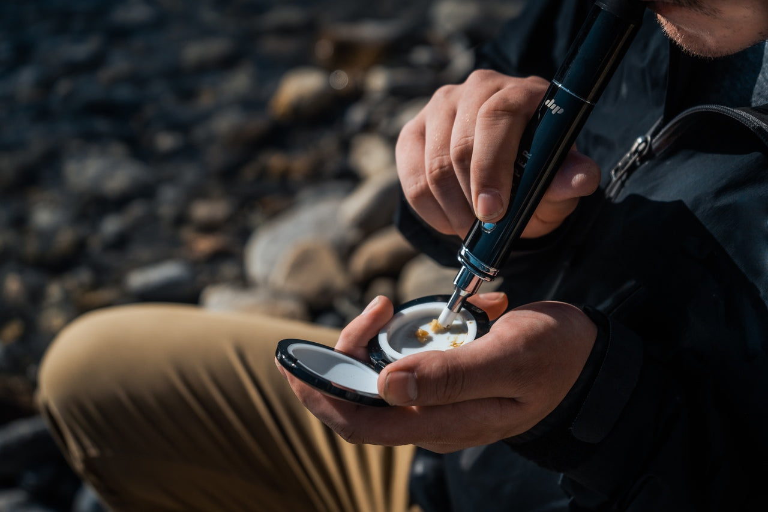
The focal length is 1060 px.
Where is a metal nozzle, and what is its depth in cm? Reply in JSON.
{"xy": [459, 295], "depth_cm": 57.1}
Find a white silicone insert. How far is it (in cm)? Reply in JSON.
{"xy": [419, 326], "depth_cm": 58.2}
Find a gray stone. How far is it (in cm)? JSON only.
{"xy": [296, 233], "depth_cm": 146.3}
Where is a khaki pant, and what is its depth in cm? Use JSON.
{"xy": [202, 418], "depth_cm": 74.9}
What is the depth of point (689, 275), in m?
0.596
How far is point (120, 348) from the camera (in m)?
0.767
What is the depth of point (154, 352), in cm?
76.7
